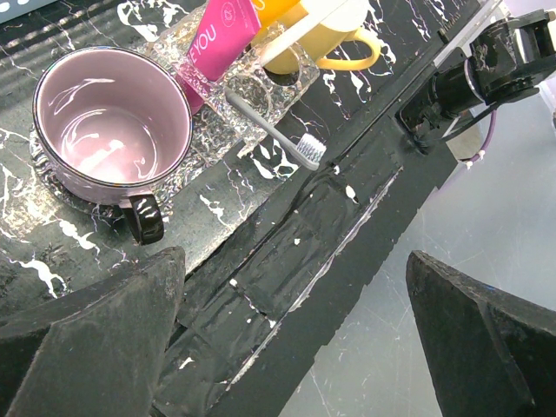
> Depth estimate for point (279,239), please.
374mm
> Depth estimate for point (2,152), please.
279mm
> Depth estimate for point (52,267), please.
281mm
> Depth estimate for point (395,357), please.
409mm
> Depth estimate for point (127,56), please.
242mm
